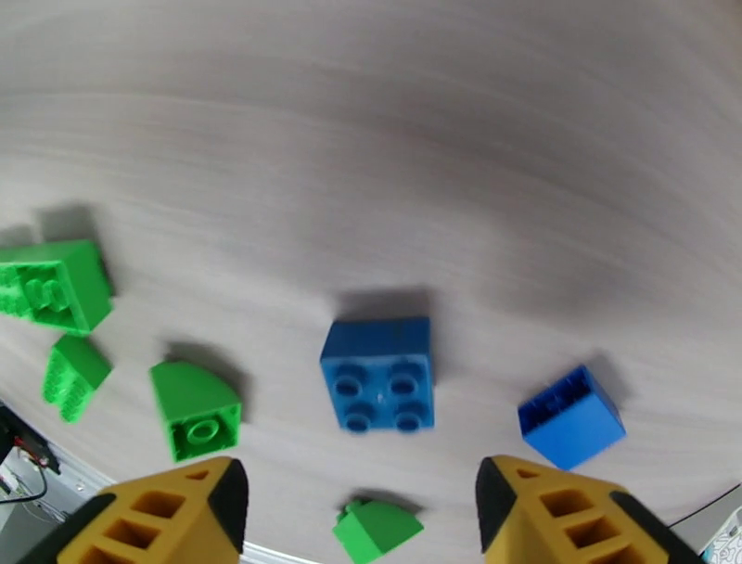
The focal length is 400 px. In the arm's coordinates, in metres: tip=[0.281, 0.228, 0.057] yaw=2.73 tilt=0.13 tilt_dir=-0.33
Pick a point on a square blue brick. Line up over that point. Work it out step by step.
Square blue brick: at (378, 374)
Going straight down, the gripper lands at: (387, 407)
Offset right in the image: about -0.003 m
Offset up in the image: about 0.012 m
Image right, in the arm's axes = (cos(yaw), sin(yaw)) = (cos(2.73), sin(2.73)) = (-0.916, 0.400)
Image up, in the arm's axes = (-sin(yaw), cos(yaw)) = (-0.400, -0.916)
Move = offset right * image right + offset up * image up = -0.003 * (-0.916, 0.400) + 0.012 * (-0.400, -0.916) = (-0.002, -0.012) m
New position = tip + move = (0.281, 0.228) + (-0.002, -0.012) = (0.279, 0.216) m
Length of the move = sqrt((-0.002)^2 + (-0.012)^2) = 0.012 m
Lined up before the move (within 0.02 m)? 0.012 < 0.02, so yes
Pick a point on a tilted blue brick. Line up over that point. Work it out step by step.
Tilted blue brick: at (570, 418)
Going straight down, the gripper lands at: (387, 407)
Offset right in the image: about 0.064 m
Offset up in the image: about -0.008 m
Image right, in the arm's axes = (cos(yaw), sin(yaw)) = (cos(2.73), sin(2.73)) = (-0.916, 0.400)
Image up, in the arm's axes = (-sin(yaw), cos(yaw)) = (-0.400, -0.916)
Move = offset right * image right + offset up * image up = 0.064 * (-0.916, 0.400) + (-0.008) * (-0.400, -0.916) = (-0.055, 0.033) m
New position = tip + move = (0.281, 0.228) + (-0.055, 0.033) = (0.226, 0.261) m
Length of the move = sqrt((-0.055)^2 + 0.033^2) = 0.064 m
Lined up before the move (within 0.02 m)? 0.064 >= 0.02, so no
